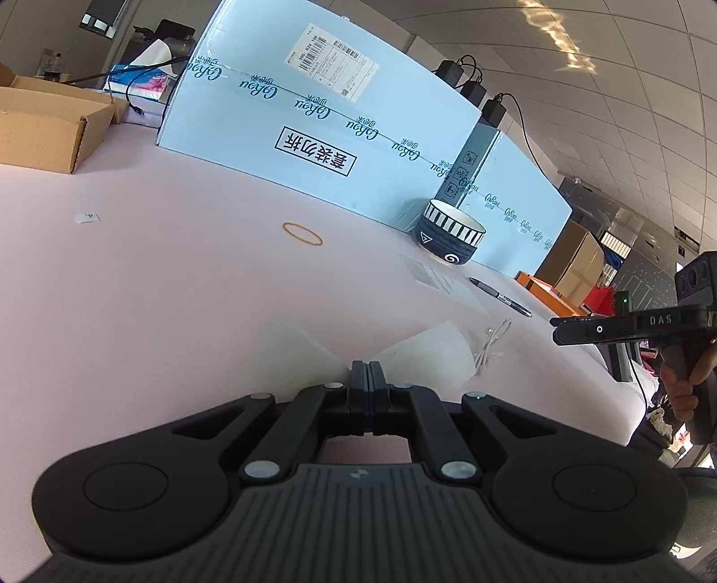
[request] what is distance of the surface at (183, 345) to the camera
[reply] 13.5 cm
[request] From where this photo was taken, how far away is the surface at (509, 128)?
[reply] 494.2 cm
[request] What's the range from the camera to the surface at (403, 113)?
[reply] 49.5 cm
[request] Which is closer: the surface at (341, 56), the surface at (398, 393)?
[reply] the surface at (398, 393)
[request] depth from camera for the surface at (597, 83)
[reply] 214.6 cm
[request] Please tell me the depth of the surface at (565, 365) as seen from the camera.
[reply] 41.4 cm
